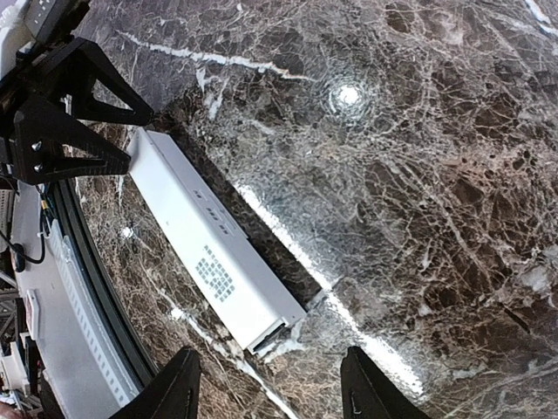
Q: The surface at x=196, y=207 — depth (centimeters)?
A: It's roughly 15 centimeters from the lens.
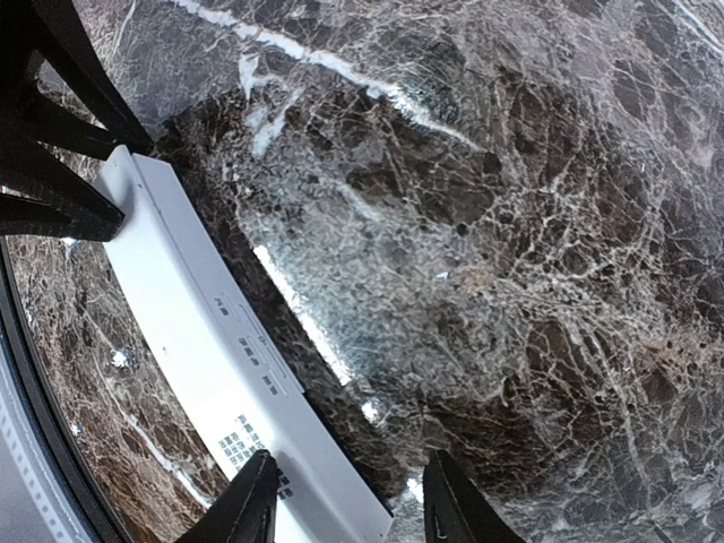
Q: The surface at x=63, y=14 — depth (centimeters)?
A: It's roughly 8 centimeters from the lens.
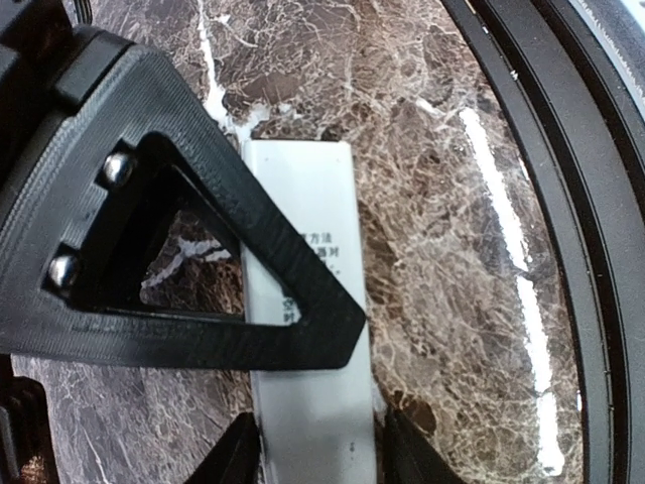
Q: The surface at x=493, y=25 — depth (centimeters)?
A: It's roughly 11 centimeters from the lens.
